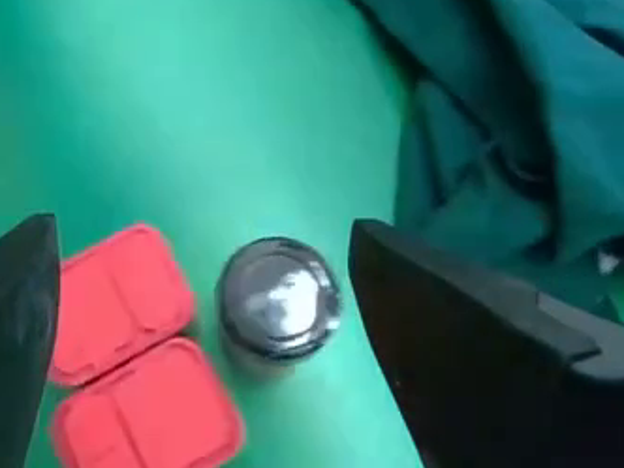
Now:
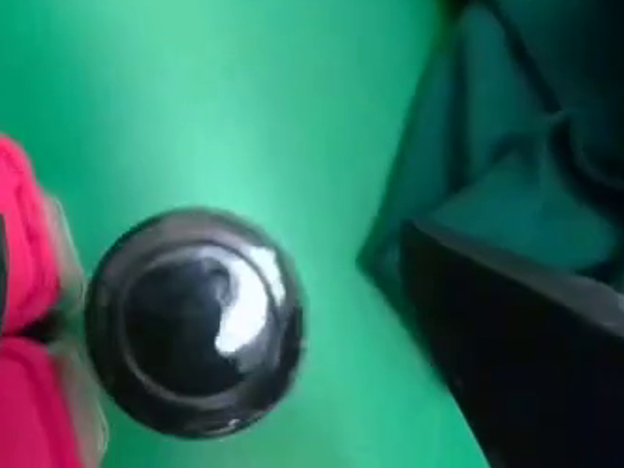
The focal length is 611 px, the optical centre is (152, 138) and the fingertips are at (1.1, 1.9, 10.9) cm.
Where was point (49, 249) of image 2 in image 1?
[185, 284]
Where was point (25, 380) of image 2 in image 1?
[189, 361]
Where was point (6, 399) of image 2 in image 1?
[181, 373]
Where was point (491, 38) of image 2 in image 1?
[439, 99]
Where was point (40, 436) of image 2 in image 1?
[205, 391]
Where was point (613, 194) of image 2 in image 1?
[537, 186]
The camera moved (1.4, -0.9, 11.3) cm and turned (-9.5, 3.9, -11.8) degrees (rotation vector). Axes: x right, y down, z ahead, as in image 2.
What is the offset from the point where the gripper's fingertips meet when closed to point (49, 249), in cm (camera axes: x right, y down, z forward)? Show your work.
Match in image 1: (185, 284)
Lens distortion: small
With the camera's turn undone = (185, 284) rotated by (9.5, -3.9, 11.8) degrees = (124, 180)
Parallax in x = 124 - 49 = 75 px
Pixels from centre = 124 - 152 = -28 px
Depth = (focal length * move right - pixels from centre * move ahead) / parallax = (611 * 1.4 - (-28) * 11.3) / 75 = (855.4 - (-316.4)) / 75 = 1171.8 / 75 = 15.6 cm
Right of the camera = (x - centre x) * depth / focal length = (49 - 152) * 15.6 / 611 = -2.6 cm
Down from the camera = (y - centre y) * depth / focal length = (249 - 138) * 15.6 / 611 = 2.8 cm
From the fingertips = (right, down, depth) - fingertips = (-2.6, 2.8, 15.6) - (1.1, 1.9, 10.9) = (-3.7, 0.9, 4.7) cm
Would closing now pinch that exact spot? no
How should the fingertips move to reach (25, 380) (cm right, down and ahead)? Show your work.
Match in image 1: (189, 361)
Lens distortion: small
With the camera's turn undone = (189, 361) rotated by (9.5, -3.9, 11.8) degrees = (113, 251)
Parallax in y = 251 - 380 = -129 px
Pixels from centre = 251 - 138 = 113 px
Depth = (focal length * move down - pixels from centre * move ahead) / parallax = (611 * (-0.9) - 113 * 11.3) / (-129) = (-549.9 - 1276.9) / (-129) = -1826.8 / (-129) = 14.2 cm
Right of the camera = (x - centre x) * depth / focal length = (25 - 152) * 14.2 / 611 = -3.0 cm
Down from the camera = (y - centre y) * depth / focal length = (380 - 138) * 14.2 / 611 = 5.6 cm
From the fingertips = (right, down, depth) - fingertips = (-3.0, 5.6, 14.2) - (1.1, 1.9, 10.9) = (-4.1, 3.7, 3.3) cm
Would closing now pinch that exact spot? no
